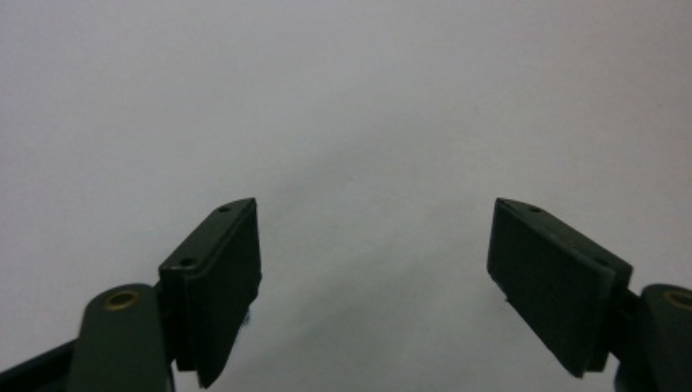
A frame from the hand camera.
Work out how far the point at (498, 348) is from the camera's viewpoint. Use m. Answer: approx. 0.14m
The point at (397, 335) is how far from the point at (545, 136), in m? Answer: approx. 0.12m
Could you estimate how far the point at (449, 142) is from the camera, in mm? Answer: approx. 177mm
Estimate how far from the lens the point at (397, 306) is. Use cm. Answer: approx. 15cm
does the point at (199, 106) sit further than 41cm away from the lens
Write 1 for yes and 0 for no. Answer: 0
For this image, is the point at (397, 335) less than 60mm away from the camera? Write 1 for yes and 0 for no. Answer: 0
